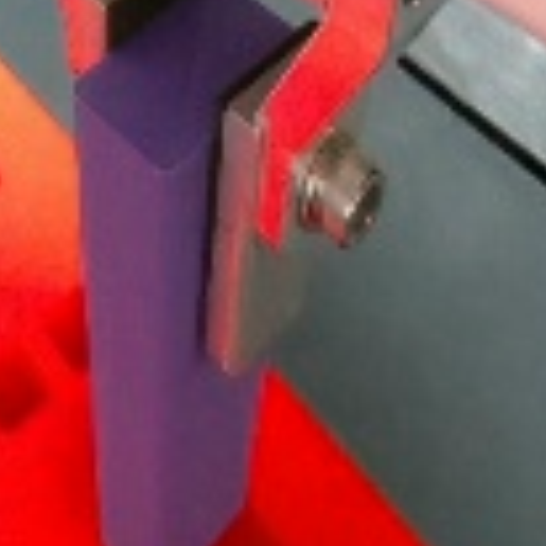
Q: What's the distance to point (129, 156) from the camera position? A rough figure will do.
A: 13 cm
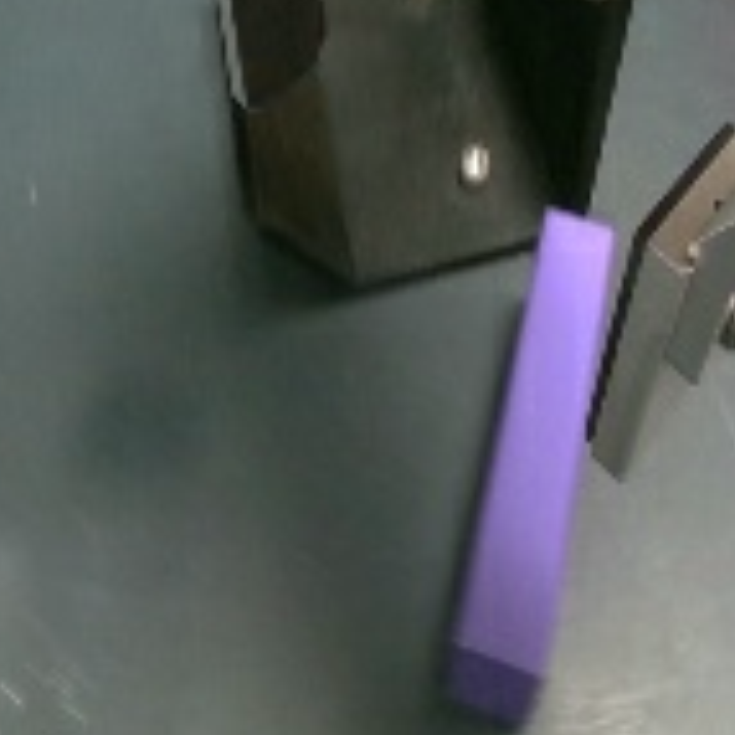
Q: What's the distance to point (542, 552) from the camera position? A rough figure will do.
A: 18 cm
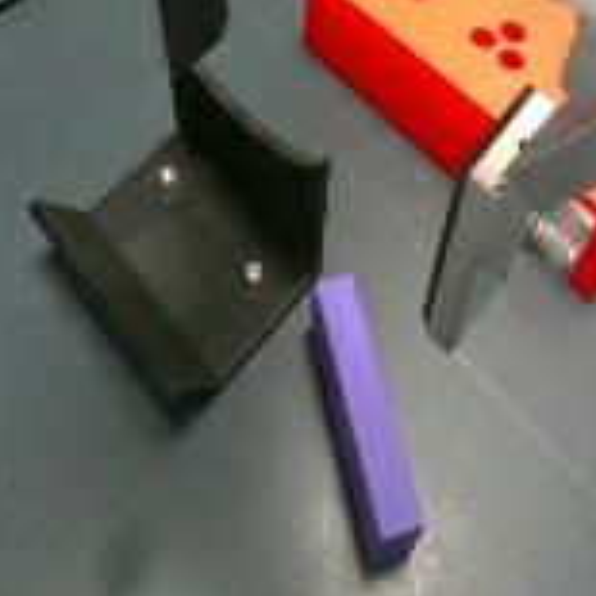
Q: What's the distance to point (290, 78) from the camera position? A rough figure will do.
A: 41 cm
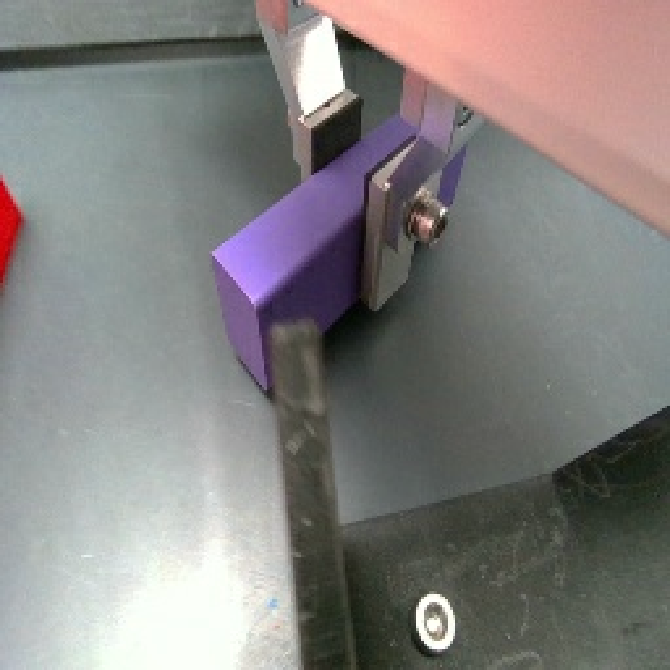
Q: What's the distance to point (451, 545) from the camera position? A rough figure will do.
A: 11 cm
